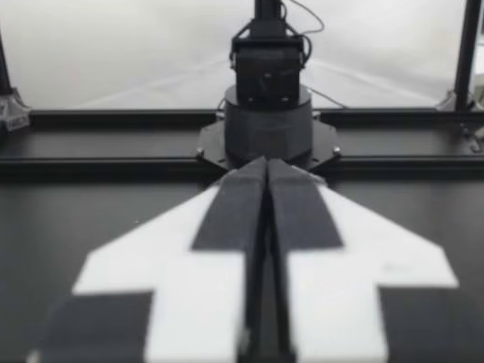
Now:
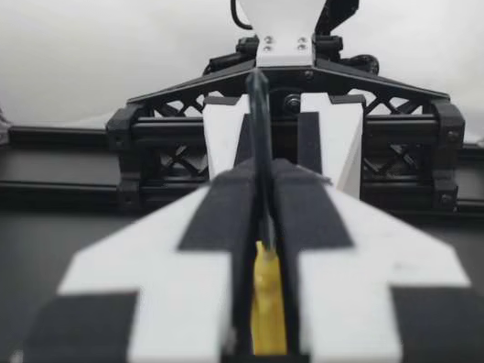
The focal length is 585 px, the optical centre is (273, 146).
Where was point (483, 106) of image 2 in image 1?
[440, 75]
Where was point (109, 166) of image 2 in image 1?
[120, 141]
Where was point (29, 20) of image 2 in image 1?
[41, 16]
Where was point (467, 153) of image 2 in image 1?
[425, 117]
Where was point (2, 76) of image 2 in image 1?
[19, 67]
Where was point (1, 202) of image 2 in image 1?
[33, 175]
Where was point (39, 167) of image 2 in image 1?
[60, 145]
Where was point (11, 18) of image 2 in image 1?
[25, 16]
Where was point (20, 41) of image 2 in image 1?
[34, 35]
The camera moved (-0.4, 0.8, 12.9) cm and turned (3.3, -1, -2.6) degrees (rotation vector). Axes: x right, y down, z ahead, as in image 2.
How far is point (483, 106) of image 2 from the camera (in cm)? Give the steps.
Match in image 1: (440, 75)
Lens distortion: small
Corrected for the turn = (440, 75) rotated by (-3.3, 1, 2.6) degrees = (453, 117)
Parallax in x = 453 − 483 = -30 px
Pixels from centre = 453 − 273 = 180 px
Depth = (focal length × move right − pixels from centre × move ahead) ÷ parallax = (585 × (-0.4) − 180 × 12.9) ÷ (-30) = (-234 − 2322) ÷ (-30) = -2556 ÷ (-30) = 85.2 cm
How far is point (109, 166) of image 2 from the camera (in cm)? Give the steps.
Match in image 1: (120, 141)
Lens distortion: small
Corrected for the turn = (120, 141) rotated by (-3.3, 1, 2.6) degrees = (130, 168)
Parallax in x = 130 − 109 = 21 px
Pixels from centre = 130 − 273 = -143 px
Depth = (focal length × move right − pixels from centre × move ahead) ÷ parallax = (585 × (-0.4) − (-143) × 12.9) ÷ 21 = (-234 − (-1844.7)) ÷ 21 = 1610.7 ÷ 21 = 76.7 cm
